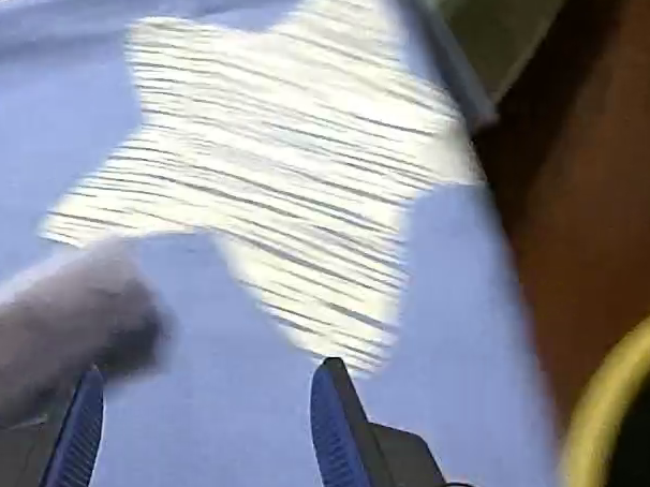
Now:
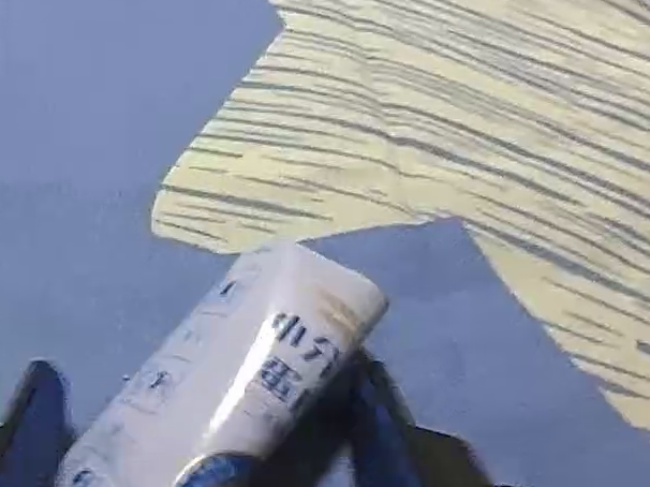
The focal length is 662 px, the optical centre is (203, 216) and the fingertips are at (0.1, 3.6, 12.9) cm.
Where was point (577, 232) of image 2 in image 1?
[300, 237]
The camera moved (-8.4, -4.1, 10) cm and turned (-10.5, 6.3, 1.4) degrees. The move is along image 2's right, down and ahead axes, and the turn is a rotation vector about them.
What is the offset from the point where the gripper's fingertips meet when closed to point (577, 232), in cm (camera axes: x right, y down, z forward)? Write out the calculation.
Match in image 1: (300, 237)
Lens distortion: too large to triangulate
Estimated depth ≈ 14.4 cm
Right of the camera ≈ 9.2 cm
Down from the camera ≈ 0.4 cm
From the fingertips = (right, down, depth) - fingertips = (9.2, 0.4, 14.4) - (0.1, 3.6, 12.9) = (9.1, -3.2, 1.5) cm
Between the fingers? no
